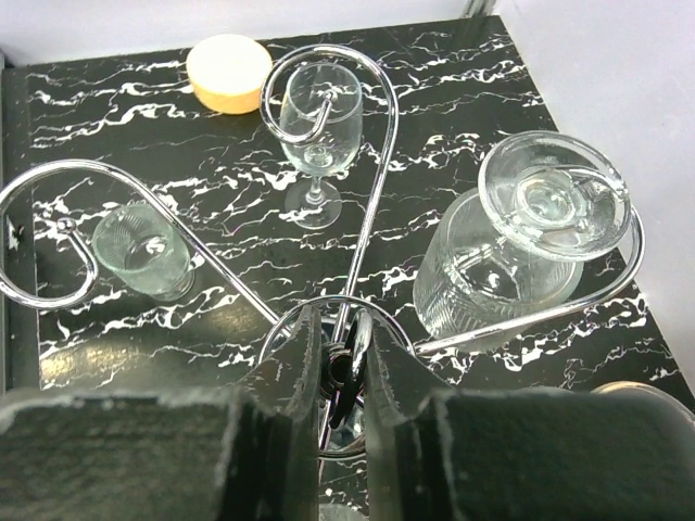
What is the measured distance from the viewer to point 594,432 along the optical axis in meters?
0.032

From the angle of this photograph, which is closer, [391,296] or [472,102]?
[391,296]

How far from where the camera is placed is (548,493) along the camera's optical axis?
30mm

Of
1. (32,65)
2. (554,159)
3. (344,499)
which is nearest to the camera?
(554,159)

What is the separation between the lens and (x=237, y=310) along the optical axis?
0.477m

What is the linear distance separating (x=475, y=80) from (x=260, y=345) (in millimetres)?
498

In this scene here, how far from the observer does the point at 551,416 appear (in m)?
0.033

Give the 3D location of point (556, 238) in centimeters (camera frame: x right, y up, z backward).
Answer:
(7.3, 1.0, -15.2)

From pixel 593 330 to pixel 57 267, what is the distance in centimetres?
63.4

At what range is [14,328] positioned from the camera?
450mm

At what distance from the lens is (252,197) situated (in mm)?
528

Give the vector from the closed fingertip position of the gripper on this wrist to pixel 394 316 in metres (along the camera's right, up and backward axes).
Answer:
(0.052, -0.040, -0.348)

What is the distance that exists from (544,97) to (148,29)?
586mm

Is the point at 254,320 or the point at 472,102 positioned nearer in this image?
the point at 254,320

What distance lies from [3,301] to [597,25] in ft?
2.507

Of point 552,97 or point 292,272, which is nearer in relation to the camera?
point 292,272

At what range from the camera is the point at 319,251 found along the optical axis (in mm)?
514

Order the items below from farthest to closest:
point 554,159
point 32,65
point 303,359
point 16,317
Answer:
point 32,65
point 16,317
point 554,159
point 303,359

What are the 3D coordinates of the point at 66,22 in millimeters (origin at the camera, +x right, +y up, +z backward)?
(-386, 329, -569)

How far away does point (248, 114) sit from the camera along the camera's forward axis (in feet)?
1.871

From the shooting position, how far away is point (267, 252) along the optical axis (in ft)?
1.659

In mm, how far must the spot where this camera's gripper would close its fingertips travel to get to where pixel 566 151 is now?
106

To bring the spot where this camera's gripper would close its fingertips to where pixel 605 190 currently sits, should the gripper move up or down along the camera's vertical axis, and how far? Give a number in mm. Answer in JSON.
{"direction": "up", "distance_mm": 47}

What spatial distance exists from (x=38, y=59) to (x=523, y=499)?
79.7cm

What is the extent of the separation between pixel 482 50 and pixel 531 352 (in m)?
0.471

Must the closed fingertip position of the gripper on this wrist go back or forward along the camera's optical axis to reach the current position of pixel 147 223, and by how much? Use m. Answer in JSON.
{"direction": "forward", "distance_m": 0.252}

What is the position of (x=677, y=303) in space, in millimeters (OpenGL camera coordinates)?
(387, -45, -500)
